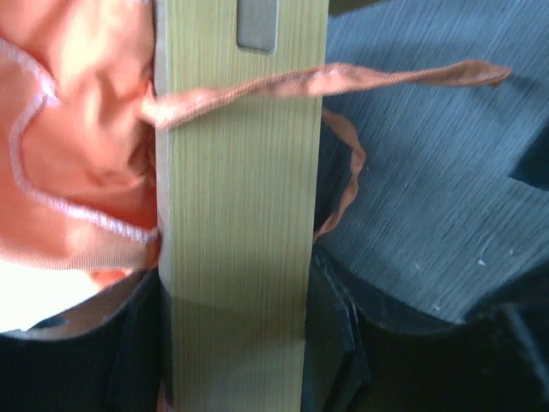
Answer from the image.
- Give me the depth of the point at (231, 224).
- 10.5 centimeters
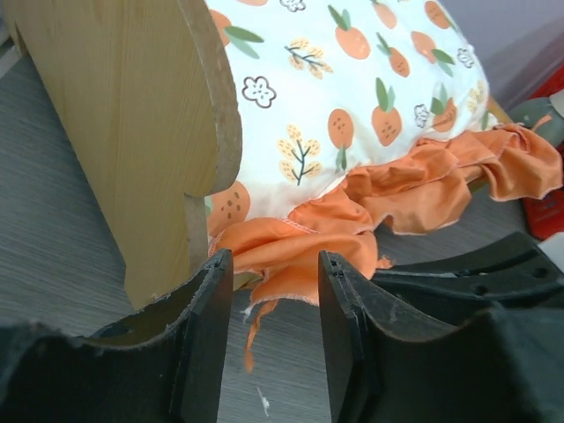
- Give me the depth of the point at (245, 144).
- 24.1 centimeters
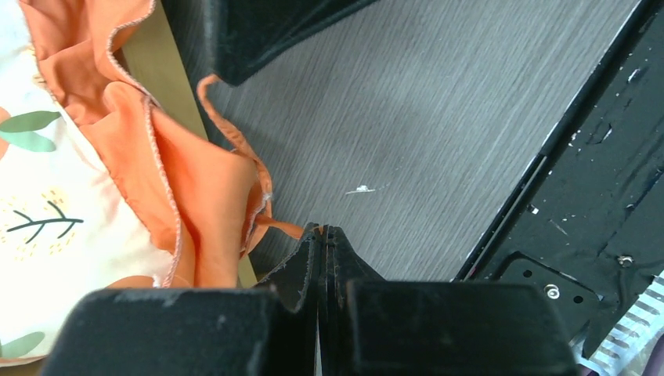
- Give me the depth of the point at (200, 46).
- 28.0 centimeters
